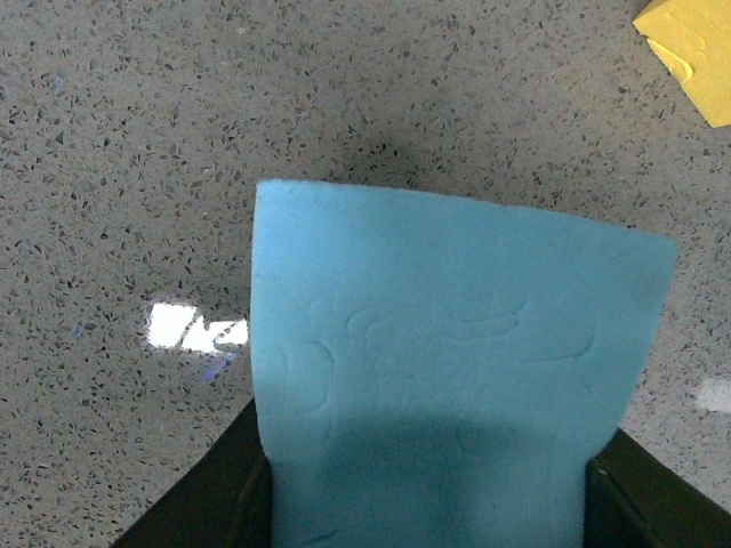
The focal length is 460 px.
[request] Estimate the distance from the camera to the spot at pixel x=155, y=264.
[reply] 16.7 cm
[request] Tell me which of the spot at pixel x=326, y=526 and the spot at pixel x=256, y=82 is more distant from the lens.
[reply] the spot at pixel x=256, y=82
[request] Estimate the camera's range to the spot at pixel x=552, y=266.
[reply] 6.4 cm
